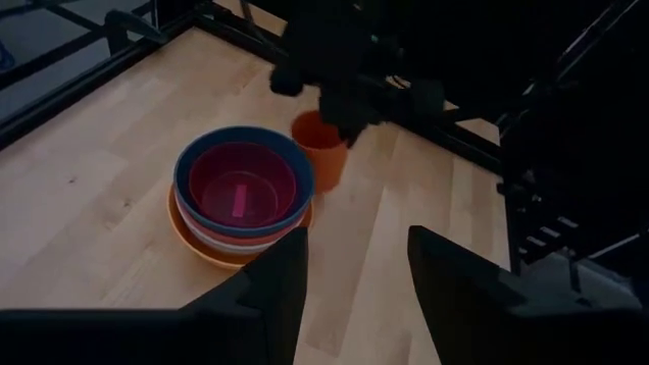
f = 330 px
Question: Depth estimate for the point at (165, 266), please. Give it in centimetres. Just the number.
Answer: 37.7

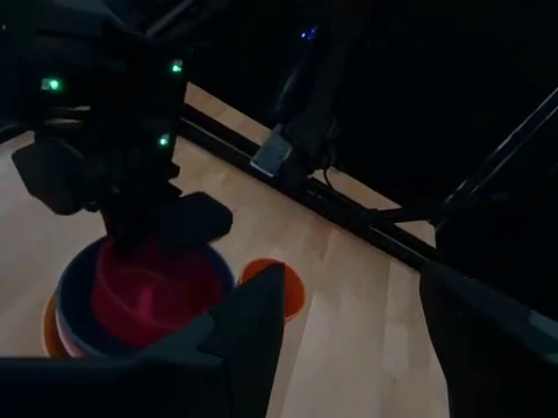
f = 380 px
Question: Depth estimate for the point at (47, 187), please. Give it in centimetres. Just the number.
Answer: 26.3

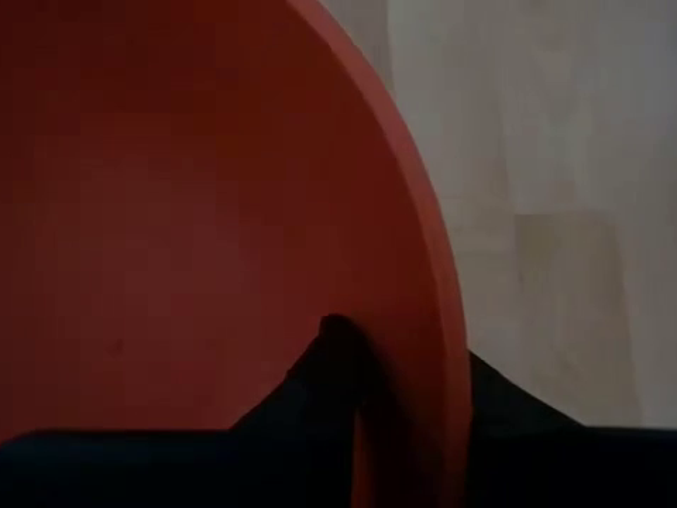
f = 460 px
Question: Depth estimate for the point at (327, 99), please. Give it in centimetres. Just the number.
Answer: 8.0

